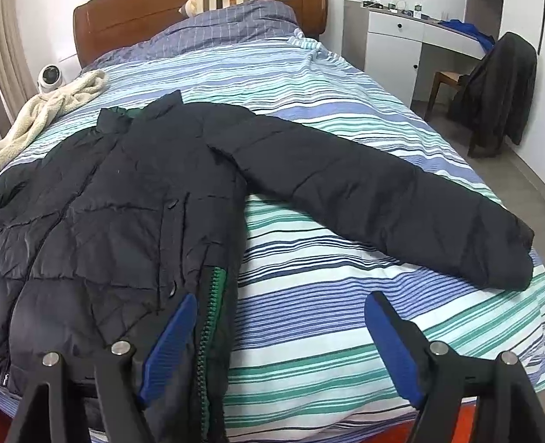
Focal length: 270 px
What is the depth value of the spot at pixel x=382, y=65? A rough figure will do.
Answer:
142 cm
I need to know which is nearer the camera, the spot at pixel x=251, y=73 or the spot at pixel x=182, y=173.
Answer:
the spot at pixel x=182, y=173
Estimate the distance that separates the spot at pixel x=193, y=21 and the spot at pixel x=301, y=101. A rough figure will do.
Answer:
127 cm
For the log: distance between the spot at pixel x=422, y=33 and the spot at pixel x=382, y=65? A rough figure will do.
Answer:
40 cm
